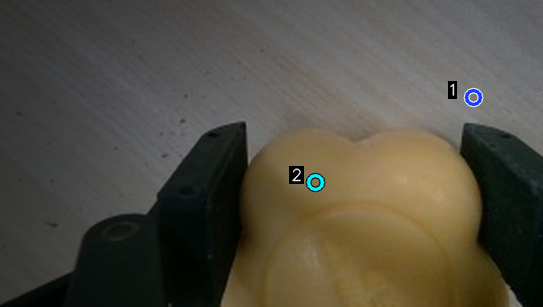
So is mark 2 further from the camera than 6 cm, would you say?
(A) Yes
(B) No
(A)
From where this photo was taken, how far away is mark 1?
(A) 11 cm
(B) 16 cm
(A)
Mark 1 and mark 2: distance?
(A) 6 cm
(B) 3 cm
(A)
